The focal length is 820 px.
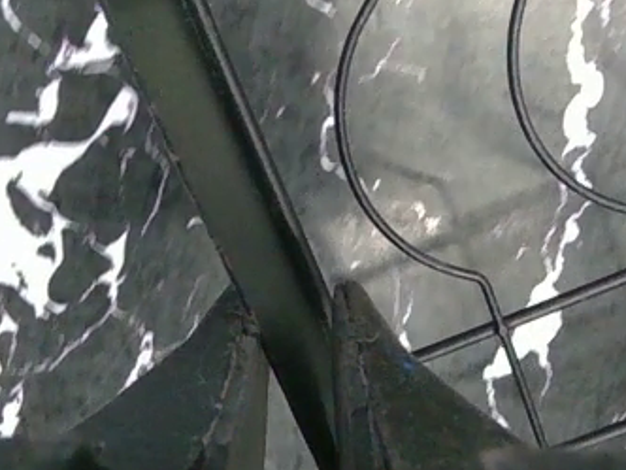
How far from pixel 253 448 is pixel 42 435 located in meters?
0.111

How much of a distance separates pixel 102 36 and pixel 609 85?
11.0 cm

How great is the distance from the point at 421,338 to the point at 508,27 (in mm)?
77

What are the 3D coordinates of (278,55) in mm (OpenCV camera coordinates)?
(-7, -38, 173)

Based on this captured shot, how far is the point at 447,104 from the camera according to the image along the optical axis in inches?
7.03

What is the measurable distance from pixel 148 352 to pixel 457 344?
0.076 metres

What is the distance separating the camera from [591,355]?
0.674 feet

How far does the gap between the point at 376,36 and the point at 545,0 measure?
1.45 inches

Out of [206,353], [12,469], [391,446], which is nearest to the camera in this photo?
[12,469]

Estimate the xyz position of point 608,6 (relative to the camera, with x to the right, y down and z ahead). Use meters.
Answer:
(0.063, -0.049, 0.172)

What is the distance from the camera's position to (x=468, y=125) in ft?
0.592

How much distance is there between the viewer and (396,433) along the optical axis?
81 millimetres

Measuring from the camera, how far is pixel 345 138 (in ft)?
0.592

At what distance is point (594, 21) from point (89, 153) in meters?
0.113

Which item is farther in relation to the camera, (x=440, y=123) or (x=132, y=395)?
(x=440, y=123)

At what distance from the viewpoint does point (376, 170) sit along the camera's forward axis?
0.184 m

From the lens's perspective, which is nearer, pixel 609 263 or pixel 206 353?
pixel 206 353

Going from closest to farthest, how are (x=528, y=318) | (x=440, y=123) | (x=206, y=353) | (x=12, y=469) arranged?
(x=12, y=469), (x=206, y=353), (x=440, y=123), (x=528, y=318)

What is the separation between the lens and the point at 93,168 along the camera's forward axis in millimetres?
181

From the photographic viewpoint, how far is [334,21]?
6.71 inches

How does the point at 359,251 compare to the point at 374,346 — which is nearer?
the point at 374,346

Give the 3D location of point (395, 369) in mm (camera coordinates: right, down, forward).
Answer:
(10, 16, 100)

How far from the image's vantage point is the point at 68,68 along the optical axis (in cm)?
17.2
